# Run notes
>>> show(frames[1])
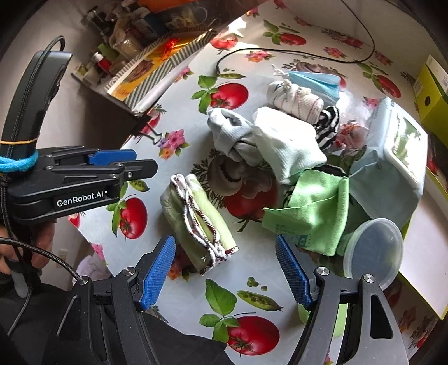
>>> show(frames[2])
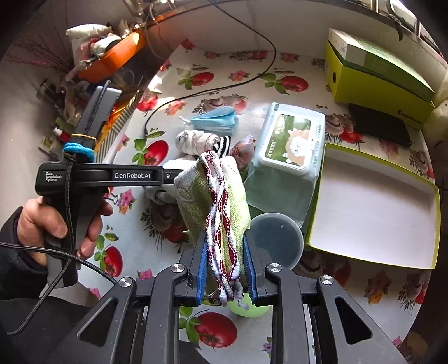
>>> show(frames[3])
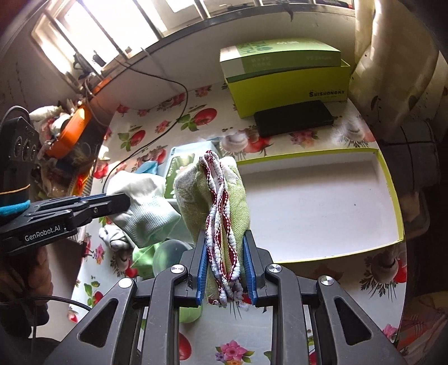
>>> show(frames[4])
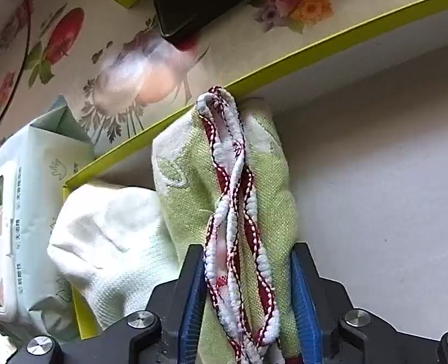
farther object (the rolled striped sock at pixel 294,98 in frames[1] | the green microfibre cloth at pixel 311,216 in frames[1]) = rolled striped sock
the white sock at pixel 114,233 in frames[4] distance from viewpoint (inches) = 6
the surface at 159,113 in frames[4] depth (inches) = 8
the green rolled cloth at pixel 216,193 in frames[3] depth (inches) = 5
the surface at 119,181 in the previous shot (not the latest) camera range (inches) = 6
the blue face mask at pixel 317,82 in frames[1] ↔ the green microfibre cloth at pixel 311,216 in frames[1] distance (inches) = 8
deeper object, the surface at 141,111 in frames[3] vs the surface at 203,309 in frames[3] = surface at 141,111 in frames[3]
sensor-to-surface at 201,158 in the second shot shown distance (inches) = 5
